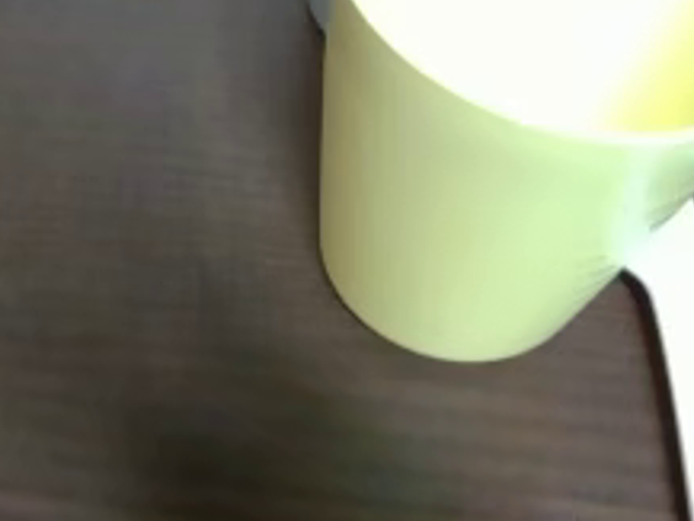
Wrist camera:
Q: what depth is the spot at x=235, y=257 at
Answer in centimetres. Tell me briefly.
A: The z-distance from the camera to the spot at x=235, y=257 is 23.0 cm.
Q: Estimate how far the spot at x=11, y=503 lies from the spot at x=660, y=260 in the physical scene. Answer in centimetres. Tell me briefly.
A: The real-world distance between the spot at x=660, y=260 and the spot at x=11, y=503 is approximately 14.8 cm.
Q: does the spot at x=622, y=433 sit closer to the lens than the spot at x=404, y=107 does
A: No.
